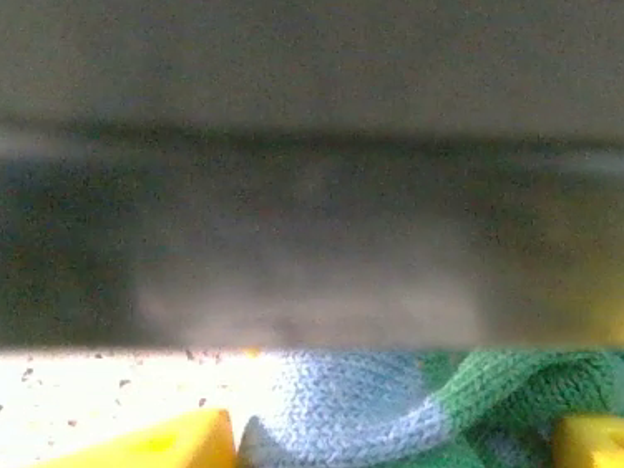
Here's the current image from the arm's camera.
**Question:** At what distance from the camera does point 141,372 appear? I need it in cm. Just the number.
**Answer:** 17

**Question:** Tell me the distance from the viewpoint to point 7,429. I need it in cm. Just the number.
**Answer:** 17

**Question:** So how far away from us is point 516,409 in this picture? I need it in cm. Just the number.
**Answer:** 8

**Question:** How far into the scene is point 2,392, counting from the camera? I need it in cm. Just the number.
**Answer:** 17

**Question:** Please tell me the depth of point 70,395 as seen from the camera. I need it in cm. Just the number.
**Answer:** 17

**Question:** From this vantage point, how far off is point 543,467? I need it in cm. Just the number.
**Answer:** 9

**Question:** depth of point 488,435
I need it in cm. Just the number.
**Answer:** 9

